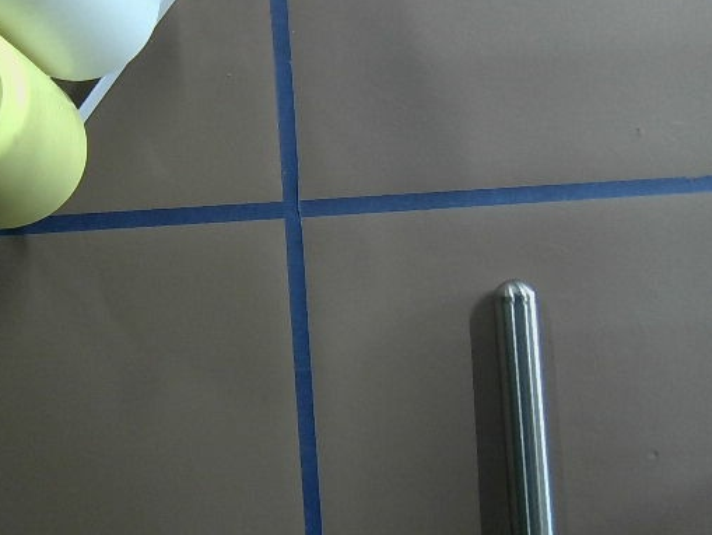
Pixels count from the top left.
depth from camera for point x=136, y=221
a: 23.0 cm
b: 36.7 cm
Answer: b: 36.7 cm
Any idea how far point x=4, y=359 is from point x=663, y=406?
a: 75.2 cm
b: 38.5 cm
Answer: b: 38.5 cm
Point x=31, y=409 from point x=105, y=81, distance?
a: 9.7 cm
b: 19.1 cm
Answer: b: 19.1 cm
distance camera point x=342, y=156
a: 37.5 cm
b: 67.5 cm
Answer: a: 37.5 cm
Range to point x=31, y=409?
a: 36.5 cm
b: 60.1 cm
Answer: a: 36.5 cm
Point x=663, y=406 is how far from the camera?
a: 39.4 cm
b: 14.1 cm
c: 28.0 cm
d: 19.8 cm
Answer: a: 39.4 cm
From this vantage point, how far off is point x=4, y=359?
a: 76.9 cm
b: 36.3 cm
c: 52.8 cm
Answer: b: 36.3 cm
